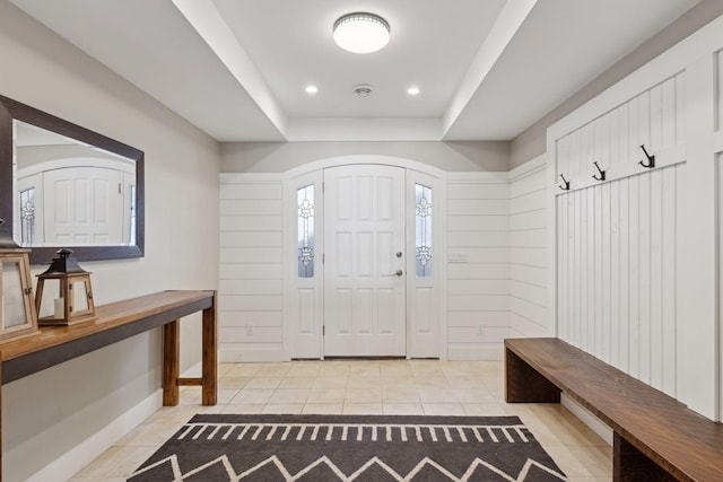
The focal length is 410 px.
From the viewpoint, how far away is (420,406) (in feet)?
10.2

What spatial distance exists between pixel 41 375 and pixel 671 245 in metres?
3.16

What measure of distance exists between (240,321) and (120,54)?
2.82m

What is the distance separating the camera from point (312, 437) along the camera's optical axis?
2.63m

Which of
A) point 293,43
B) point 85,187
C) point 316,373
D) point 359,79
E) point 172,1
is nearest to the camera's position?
point 172,1

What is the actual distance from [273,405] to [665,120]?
3098 mm

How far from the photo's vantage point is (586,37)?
2207mm

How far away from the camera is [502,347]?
14.4ft

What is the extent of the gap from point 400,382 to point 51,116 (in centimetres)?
314

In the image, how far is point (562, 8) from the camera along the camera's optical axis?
1929mm

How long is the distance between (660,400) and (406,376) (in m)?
2.19

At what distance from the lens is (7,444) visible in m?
1.81

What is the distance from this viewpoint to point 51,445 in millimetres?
2068

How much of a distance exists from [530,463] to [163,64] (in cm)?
316

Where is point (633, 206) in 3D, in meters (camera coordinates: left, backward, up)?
(-1.55, -2.34, 0.20)

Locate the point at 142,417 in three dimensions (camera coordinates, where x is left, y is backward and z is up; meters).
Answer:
(1.52, -2.87, -1.23)

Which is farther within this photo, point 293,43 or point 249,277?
point 249,277

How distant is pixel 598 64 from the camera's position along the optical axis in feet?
8.32

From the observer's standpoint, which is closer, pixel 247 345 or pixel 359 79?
pixel 359 79

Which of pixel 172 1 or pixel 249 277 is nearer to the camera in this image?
pixel 172 1

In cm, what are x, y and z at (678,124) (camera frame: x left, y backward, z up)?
(-152, -198, 56)

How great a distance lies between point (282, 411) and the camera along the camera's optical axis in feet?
10.0

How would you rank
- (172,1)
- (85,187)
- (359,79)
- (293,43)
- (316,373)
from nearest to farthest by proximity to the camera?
1. (172,1)
2. (85,187)
3. (293,43)
4. (359,79)
5. (316,373)
